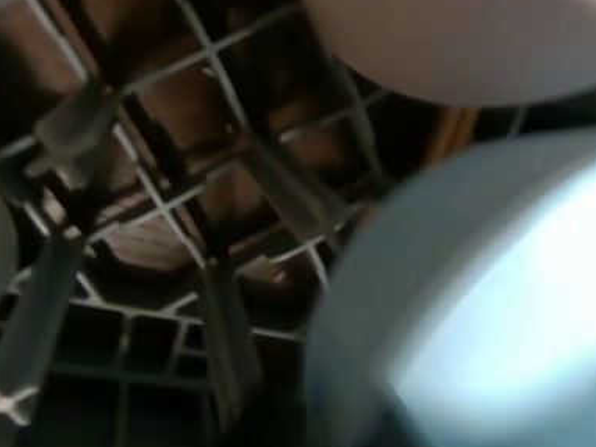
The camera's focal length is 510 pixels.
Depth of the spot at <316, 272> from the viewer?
208 millimeters
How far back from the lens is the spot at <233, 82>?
176 millimeters
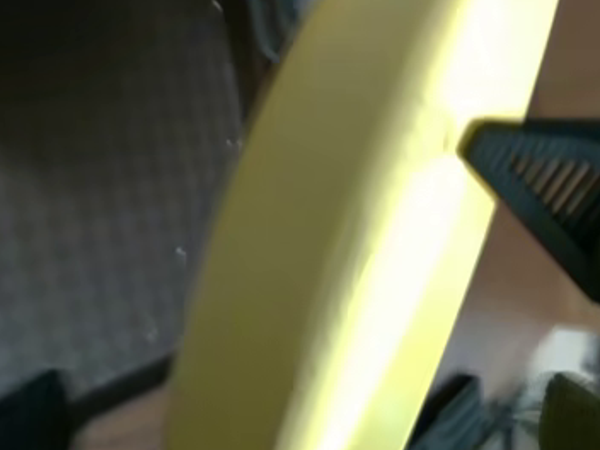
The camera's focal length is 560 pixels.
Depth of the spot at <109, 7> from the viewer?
335 millimeters
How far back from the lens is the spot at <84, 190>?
324 millimeters
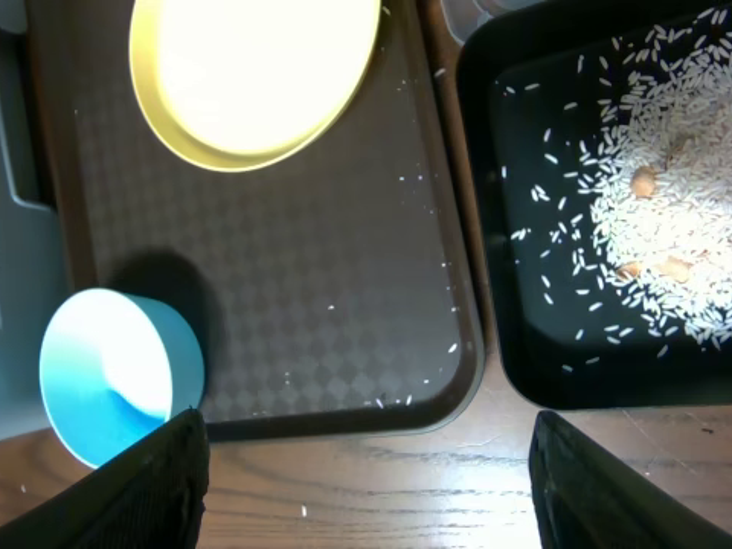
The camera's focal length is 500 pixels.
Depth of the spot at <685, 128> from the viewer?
234 millimeters
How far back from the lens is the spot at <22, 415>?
347 millimeters
